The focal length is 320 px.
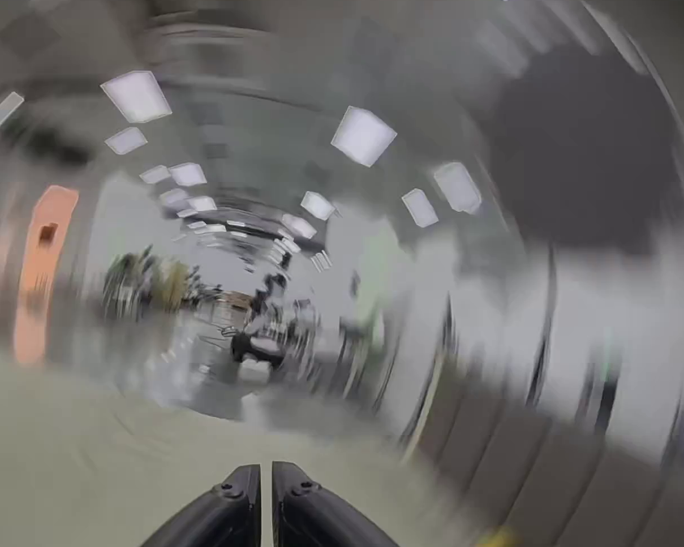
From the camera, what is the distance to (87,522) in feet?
0.788

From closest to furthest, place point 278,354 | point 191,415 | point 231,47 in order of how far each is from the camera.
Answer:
point 191,415 → point 231,47 → point 278,354

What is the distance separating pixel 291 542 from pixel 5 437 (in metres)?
0.621

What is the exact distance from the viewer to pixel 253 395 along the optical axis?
2.737 metres

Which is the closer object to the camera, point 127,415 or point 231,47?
point 127,415

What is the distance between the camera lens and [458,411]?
90.0 cm

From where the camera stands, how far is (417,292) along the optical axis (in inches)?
140.05

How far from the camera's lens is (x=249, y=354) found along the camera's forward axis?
375.4 cm

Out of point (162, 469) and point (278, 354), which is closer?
point (162, 469)

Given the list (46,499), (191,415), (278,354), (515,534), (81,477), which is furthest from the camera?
(278,354)

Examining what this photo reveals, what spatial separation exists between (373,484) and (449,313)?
209.2 centimetres

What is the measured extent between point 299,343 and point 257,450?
12.609ft

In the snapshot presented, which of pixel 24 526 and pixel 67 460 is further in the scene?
pixel 67 460

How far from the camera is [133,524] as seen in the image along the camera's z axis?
290 millimetres

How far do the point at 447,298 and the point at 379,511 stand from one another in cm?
235.2

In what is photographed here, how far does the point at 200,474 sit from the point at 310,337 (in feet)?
13.388

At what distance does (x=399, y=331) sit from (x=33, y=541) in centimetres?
366.5

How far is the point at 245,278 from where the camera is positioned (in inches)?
236.72

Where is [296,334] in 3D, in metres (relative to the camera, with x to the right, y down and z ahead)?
(-0.641, 0.870, 4.530)

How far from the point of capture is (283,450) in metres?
0.785

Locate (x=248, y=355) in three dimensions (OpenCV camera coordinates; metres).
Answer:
(-1.140, 1.002, 3.750)

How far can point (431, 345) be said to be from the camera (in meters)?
2.766

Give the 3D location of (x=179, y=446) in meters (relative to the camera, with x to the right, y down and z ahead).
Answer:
(-0.353, 0.382, 0.576)
